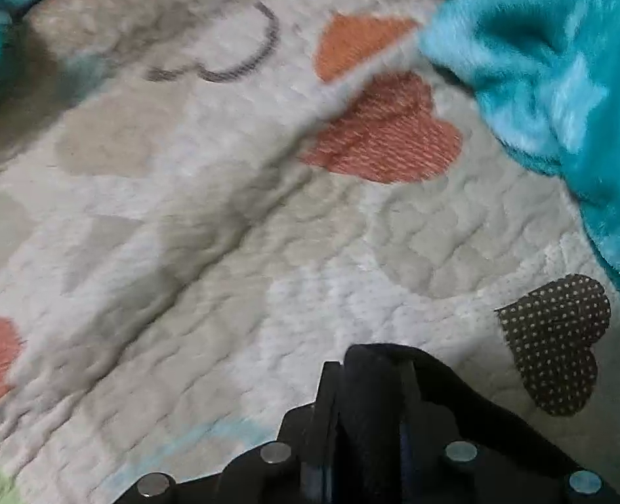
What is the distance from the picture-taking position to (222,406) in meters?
0.192

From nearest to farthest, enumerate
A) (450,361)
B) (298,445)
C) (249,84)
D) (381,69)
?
(298,445)
(450,361)
(381,69)
(249,84)

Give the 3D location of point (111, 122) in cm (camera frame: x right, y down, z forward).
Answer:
(-16.0, -10.2, 28.3)

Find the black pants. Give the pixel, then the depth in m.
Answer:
(376,395), 0.099 m

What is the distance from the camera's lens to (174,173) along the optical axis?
25.1cm

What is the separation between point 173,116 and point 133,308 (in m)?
0.146

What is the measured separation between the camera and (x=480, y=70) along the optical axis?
0.707 ft

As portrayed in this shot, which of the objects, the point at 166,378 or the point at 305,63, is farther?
the point at 305,63

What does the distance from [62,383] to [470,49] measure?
0.309 meters

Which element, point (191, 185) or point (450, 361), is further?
point (191, 185)

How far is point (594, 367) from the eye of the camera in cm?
17.2

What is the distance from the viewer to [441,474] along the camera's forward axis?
6.9 cm

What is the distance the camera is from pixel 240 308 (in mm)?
212

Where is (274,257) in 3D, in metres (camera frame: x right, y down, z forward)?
(-0.019, 0.003, 0.221)

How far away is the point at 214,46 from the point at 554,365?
0.335 metres

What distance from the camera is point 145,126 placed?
0.897ft

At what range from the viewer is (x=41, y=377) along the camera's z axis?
7.36 inches

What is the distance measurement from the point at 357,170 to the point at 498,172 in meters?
0.087

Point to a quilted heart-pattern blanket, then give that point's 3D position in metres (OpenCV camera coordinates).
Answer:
(251, 232), at (-0.033, -0.011, 0.224)
